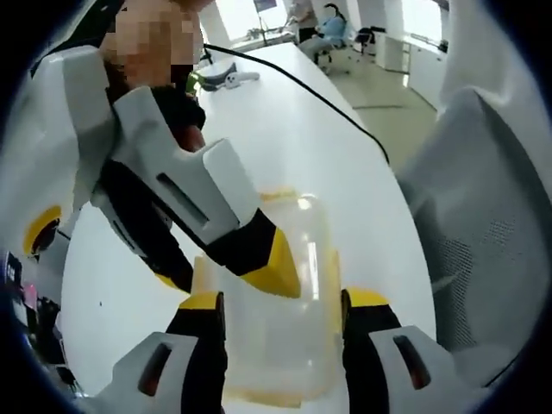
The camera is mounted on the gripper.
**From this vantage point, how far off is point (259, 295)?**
0.189 m

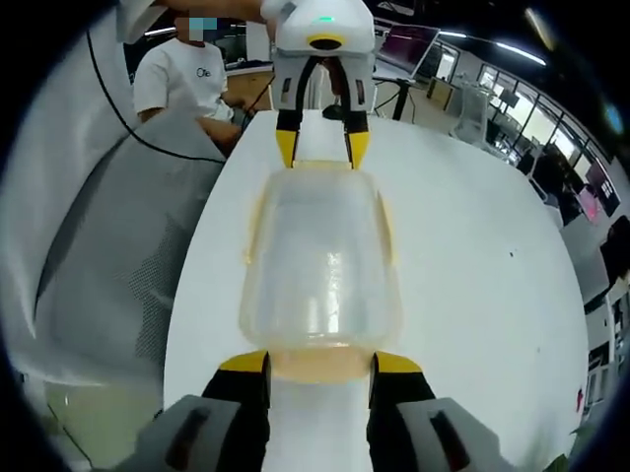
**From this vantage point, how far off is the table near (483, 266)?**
0.266 m

